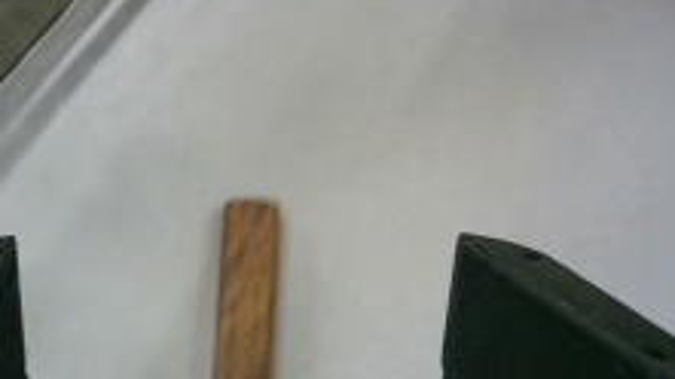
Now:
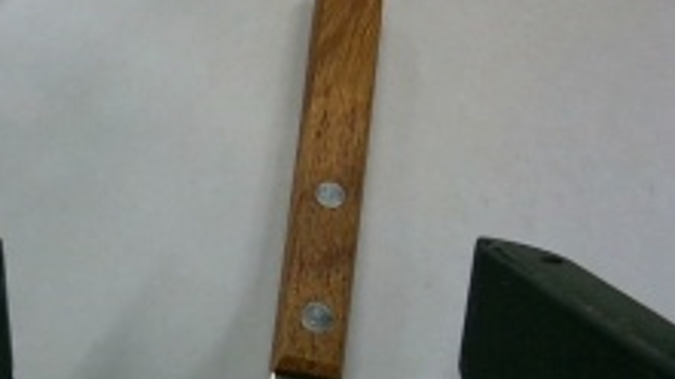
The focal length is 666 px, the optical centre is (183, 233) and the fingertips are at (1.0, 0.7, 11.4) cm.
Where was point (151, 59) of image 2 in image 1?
[89, 282]
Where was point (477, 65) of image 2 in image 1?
[368, 255]
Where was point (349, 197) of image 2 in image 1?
out of view
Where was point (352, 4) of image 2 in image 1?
[252, 222]
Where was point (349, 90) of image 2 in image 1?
[253, 304]
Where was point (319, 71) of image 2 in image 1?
[227, 289]
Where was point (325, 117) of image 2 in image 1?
[233, 333]
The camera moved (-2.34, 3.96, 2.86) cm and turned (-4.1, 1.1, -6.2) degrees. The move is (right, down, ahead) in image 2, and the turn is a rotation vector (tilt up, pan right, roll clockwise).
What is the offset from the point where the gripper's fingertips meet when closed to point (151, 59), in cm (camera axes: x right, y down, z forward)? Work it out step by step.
Match in image 1: (89, 282)
Lens distortion: small
Without the rotation = (89, 282) rotated by (4.1, -1.1, 6.2) degrees = (74, 223)
Shift in y = 223 − 59 = 164 px
Pixels from centre = 223 − 233 = -10 px
Depth = (focal length × move down − pixels from centre × move ahead) / shift = (666 × 3.96 − (-10) × 2.86) / 164 = (2637.36 − (-28.6)) / 164 = 2665.96 / 164 = 16.3 cm
Right of the camera = (x − centre x) × depth / focal length = (151 − 183) × 16.3 / 666 = -0.8 cm
Down from the camera = (y − centre y) × depth / focal length = (59 − 233) × 16.3 / 666 = -4.3 cm
Offset = (right, down, depth) − fingertips = (-0.8, -4.3, 16.3) − (1.0, 0.7, 11.4) = (-1.8, -5.0, 4.9) cm
Would the fingertips close on that exact spot? no
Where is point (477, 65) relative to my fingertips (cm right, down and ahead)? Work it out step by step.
Match in image 1: (368, 255)
Lens distortion: small
Without the rotation = (368, 255) rotated by (4.1, -1.1, 6.2) degrees = (353, 226)
Shift in y = 226 − 65 = 161 px
Pixels from centre = 226 − 233 = -7 px
Depth = (focal length × move down − pixels from centre × move ahead) / shift = (666 × 3.96 − (-7) × 2.86) / 161 = (2637.36 − (-20.02)) / 161 = 2657.38 / 161 = 16.5 cm
Right of the camera = (x − centre x) × depth / focal length = (477 − 183) × 16.5 / 666 = 7.3 cm
Down from the camera = (y − centre y) × depth / focal length = (65 − 233) × 16.5 / 666 = -4.2 cm
Offset = (right, down, depth) − fingertips = (7.3, -4.2, 16.5) − (1.0, 0.7, 11.4) = (6.3, -4.9, 5.1) cm
Would the fingertips close on that exact spot? no
